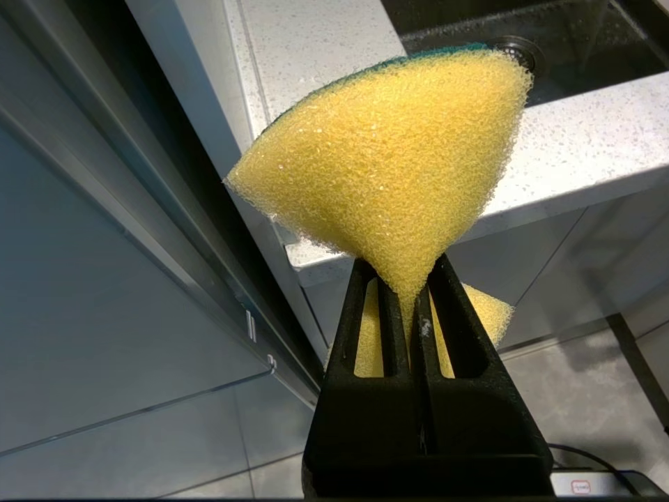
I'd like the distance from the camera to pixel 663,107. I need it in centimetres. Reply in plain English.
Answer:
The depth is 40.2 cm.
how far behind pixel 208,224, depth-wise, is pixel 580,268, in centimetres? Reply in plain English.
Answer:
by 33.9 cm
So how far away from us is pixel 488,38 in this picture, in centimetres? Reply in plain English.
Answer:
78.2 cm or so.
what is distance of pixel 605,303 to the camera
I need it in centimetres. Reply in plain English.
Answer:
It's 83.8 cm away.
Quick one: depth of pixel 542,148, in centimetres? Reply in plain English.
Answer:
Around 39.4 cm.
